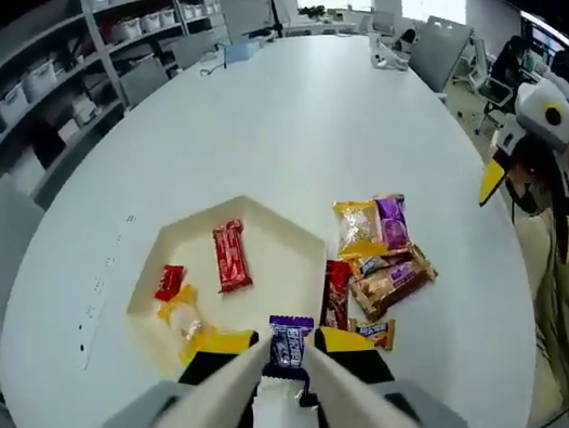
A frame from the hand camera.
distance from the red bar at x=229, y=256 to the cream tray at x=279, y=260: 5 centimeters
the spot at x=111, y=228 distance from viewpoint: 31 centimeters
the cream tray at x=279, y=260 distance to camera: 23 centimeters
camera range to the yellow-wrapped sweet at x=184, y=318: 18 centimeters
